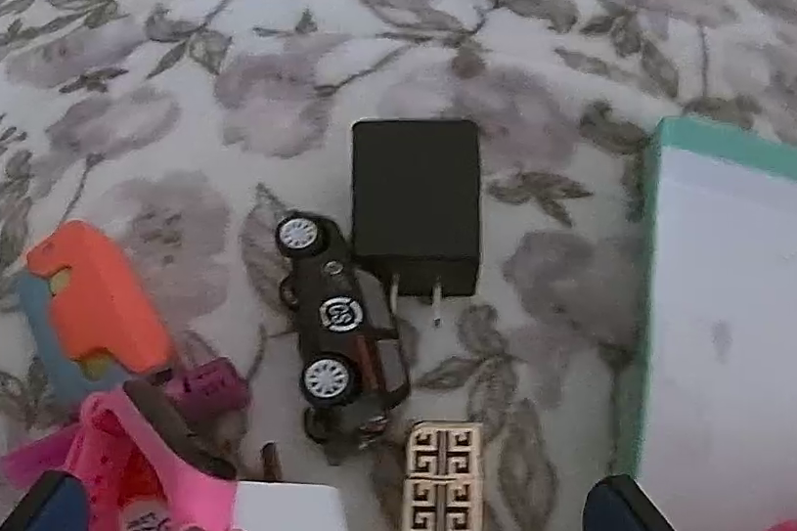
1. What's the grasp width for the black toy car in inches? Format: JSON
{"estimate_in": 1.0}
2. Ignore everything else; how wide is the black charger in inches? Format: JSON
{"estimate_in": 1.5}
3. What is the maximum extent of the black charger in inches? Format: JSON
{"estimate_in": 2.2}
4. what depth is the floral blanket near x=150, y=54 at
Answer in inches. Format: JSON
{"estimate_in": 10.9}
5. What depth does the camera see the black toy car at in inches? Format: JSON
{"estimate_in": 6.0}
